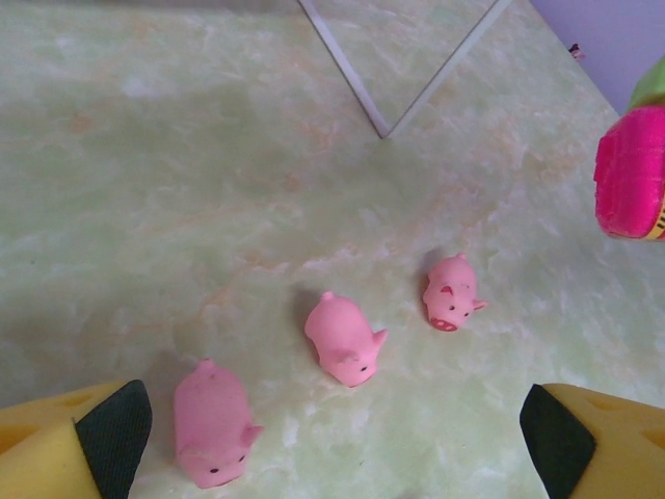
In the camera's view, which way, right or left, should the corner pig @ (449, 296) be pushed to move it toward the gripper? left
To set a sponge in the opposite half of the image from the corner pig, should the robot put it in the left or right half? left
